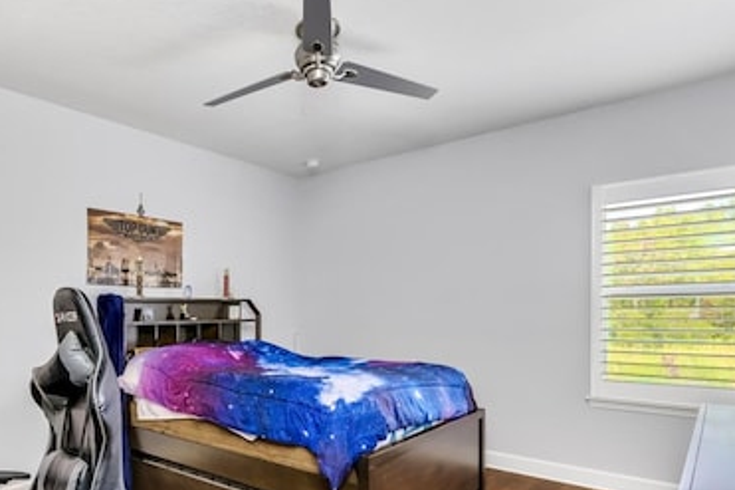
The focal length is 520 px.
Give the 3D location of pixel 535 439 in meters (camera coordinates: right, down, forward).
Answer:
(1.23, 1.48, 4.02)

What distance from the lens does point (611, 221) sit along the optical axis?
3978mm

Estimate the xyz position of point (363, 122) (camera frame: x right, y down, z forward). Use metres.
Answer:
(-0.08, -0.90, 4.11)

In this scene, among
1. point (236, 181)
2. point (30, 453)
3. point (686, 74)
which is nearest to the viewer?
point (30, 453)

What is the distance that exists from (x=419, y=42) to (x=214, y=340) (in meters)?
2.78

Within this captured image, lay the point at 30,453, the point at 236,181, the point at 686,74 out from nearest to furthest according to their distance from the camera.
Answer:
1. the point at 30,453
2. the point at 686,74
3. the point at 236,181

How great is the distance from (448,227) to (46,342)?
3.26 m

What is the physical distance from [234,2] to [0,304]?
2.29 meters

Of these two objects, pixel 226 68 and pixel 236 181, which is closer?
pixel 226 68

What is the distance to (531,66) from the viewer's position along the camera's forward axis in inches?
134

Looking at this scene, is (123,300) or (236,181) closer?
(123,300)

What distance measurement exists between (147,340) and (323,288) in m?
1.97

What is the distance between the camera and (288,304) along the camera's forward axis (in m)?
5.28

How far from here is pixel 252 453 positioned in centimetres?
248

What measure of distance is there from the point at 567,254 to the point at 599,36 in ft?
5.00

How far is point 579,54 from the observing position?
3.30 metres

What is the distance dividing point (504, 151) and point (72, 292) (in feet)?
11.8

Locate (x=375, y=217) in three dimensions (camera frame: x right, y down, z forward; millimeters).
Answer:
(26, -230, 5030)

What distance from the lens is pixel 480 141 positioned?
179 inches

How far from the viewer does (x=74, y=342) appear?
1458mm

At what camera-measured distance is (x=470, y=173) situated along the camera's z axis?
455cm

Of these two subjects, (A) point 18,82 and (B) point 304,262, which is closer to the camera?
(A) point 18,82

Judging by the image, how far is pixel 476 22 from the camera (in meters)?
2.87
